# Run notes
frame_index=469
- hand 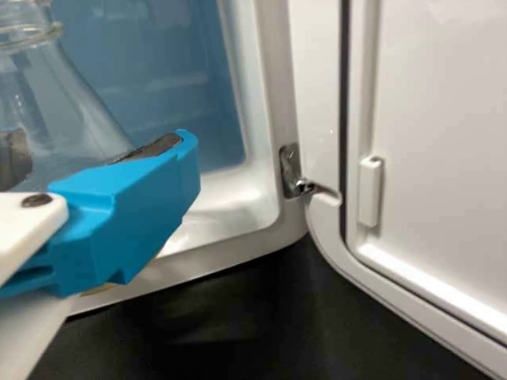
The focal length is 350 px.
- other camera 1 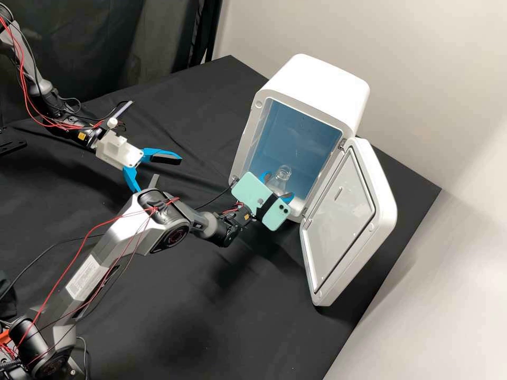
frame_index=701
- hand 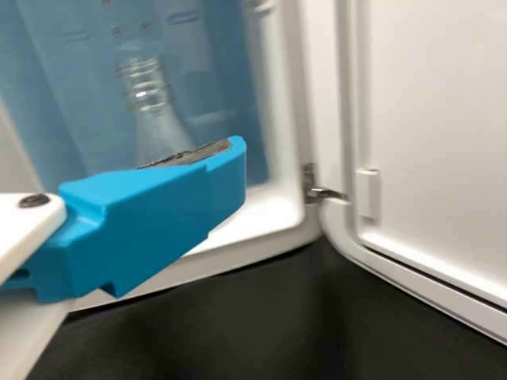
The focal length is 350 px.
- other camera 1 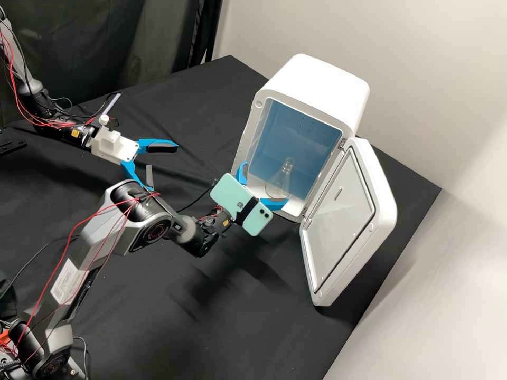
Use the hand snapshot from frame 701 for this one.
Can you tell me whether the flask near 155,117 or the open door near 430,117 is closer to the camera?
the open door
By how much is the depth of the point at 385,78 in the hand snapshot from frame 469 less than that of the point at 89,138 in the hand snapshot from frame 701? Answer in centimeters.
28.6 cm
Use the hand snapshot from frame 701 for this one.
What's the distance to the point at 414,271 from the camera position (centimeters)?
22.1 cm
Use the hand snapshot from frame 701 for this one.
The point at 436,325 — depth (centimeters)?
21.2 cm
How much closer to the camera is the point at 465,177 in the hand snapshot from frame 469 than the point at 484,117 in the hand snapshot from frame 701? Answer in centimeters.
3.7 cm
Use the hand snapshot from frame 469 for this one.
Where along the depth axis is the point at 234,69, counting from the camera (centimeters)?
23.1 cm
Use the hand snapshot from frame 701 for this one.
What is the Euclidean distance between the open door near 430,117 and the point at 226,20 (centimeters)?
23.7 cm
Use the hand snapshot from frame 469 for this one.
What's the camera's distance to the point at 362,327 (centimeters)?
17.8 cm
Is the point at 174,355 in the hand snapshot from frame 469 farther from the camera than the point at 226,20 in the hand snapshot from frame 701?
no
